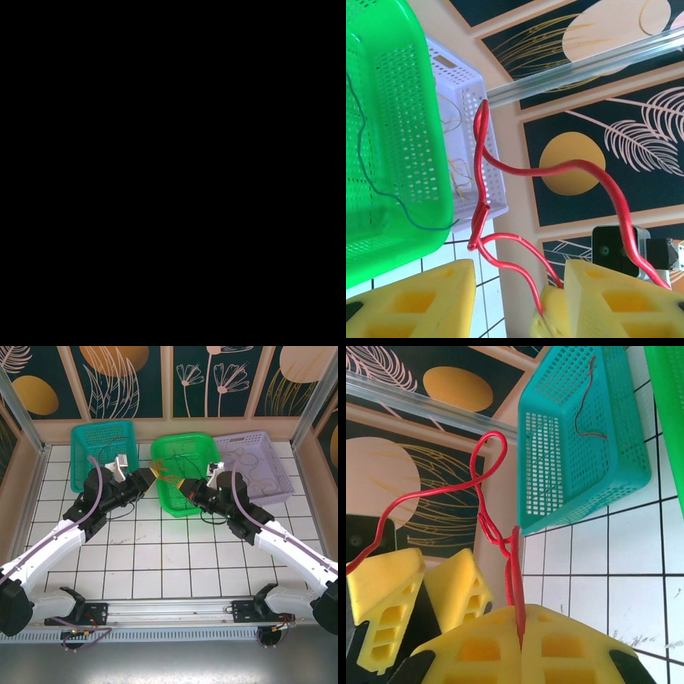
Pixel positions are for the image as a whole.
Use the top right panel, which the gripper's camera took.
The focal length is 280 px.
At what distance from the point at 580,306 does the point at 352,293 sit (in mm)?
368

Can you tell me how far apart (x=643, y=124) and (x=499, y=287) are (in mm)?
555

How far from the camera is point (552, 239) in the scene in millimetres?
746

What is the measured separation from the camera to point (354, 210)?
0.37m

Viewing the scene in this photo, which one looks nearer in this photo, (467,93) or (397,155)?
(397,155)

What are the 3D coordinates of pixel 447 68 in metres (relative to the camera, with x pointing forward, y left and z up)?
(0.589, 0.142, 0.214)

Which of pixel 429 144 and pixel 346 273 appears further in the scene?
pixel 429 144

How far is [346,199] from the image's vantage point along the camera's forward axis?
358 millimetres

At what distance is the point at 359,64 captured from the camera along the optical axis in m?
0.42

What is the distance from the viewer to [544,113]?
81.8 cm

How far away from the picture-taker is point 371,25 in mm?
415

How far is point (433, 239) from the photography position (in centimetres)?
36.4

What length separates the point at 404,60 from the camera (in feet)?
1.42

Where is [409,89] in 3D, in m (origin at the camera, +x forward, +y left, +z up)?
(0.427, 0.161, 0.122)

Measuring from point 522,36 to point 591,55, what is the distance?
0.22 meters

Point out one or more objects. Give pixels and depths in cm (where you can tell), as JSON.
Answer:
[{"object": "red cable", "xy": [574, 165]}, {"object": "green basket", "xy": [425, 175], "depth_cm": 41.4}, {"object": "thin green cable", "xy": [359, 141]}]

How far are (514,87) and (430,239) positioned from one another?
1.941 feet

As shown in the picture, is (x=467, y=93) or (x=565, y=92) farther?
(x=565, y=92)
